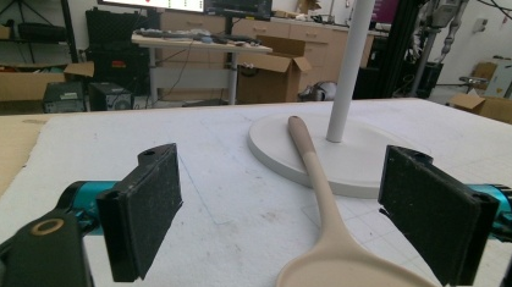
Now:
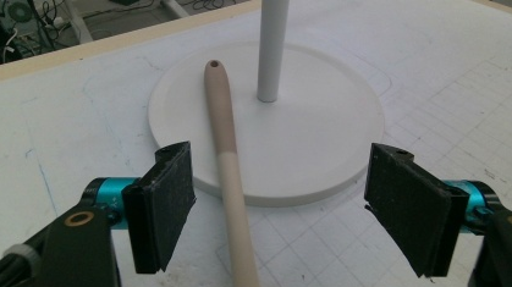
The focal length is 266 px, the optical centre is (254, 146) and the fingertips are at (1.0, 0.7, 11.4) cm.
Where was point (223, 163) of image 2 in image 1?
[307, 159]
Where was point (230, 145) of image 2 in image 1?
[312, 149]
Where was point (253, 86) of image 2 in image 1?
[323, 133]
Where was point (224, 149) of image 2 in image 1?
[307, 150]
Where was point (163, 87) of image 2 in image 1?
[257, 125]
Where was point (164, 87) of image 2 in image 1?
[258, 125]
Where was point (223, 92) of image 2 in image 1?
[303, 128]
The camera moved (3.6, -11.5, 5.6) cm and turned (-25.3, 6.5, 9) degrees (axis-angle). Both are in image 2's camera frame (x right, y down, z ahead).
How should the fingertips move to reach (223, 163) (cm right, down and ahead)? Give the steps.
In image 1: (307, 159)
Lens distortion: small
Without the rotation = (307, 159) rotated by (25.3, -6.5, -9) degrees = (271, 30)
Disparity in y = 30 − 163 = -133 px
Pixels from centre = 30 − 146 = -116 px
Depth = (focal length × move down − pixels from centre × move ahead) ÷ disparity = (266 × (-11.5) − (-116) × 5.6) ÷ (-133) = (-3059 − (-649.6)) ÷ (-133) = -2409.4 ÷ (-133) = 18.1 cm
Right of the camera = (x − centre x) × depth ÷ focal length = (223 − 254) × 18.1 ÷ 266 = -2.1 cm
Down from the camera = (y − centre y) × depth ÷ focal length = (163 − 146) × 18.1 ÷ 266 = 1.2 cm
From the fingertips = (right, down, depth) − fingertips = (-2.1, 1.2, 18.1) − (1.0, 0.7, 11.4) = (-3.1, 0.5, 6.7) cm
Between the fingers? no
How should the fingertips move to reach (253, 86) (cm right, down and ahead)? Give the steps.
In image 1: (323, 133)
Lens distortion: small
Without the rotation = (323, 133) rotated by (25.3, -6.5, -9) degrees = (285, -4)
Disparity in y = -4 − 86 = -90 px
Pixels from centre = -4 − 146 = -150 px
Depth = (focal length × move down − pixels from centre × move ahead) ÷ disparity = (266 × (-11.5) − (-150) × 5.6) ÷ (-90) = (-3059 − (-840)) ÷ (-90) = -2219 ÷ (-90) = 24.7 cm
Right of the camera = (x − centre x) × depth ÷ focal length = (253 − 254) × 24.7 ÷ 266 = -0.1 cm
Down from the camera = (y − centre y) × depth ÷ focal length = (86 − 146) × 24.7 ÷ 266 = -5.6 cm
From the fingertips = (right, down, depth) − fingertips = (-0.1, -5.6, 24.7) − (1.0, 0.7, 11.4) = (-1.1, -6.3, 13.3) cm
Between the fingers? no
